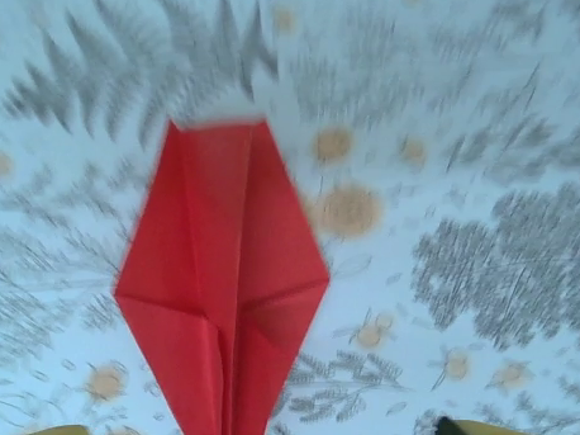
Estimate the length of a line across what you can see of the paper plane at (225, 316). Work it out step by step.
Physical span ≈ 10.2 cm
Edge pixels: (117, 280), (303, 342)
Span in pixels = √((303 − 117)² + (342 − 280)²) = 196 px
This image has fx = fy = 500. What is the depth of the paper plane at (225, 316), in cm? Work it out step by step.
Distance = focal length × physical span / span in pixels = 500 × 10.2 / 196 = 26.0 cm
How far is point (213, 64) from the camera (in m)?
0.28
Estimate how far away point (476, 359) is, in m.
0.26
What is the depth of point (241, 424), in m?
0.24
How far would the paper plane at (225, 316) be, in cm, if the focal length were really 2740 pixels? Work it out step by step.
Distance = focal length × physical span / span in pixels = 2740 × 10.2 / 196 = 142.6 cm
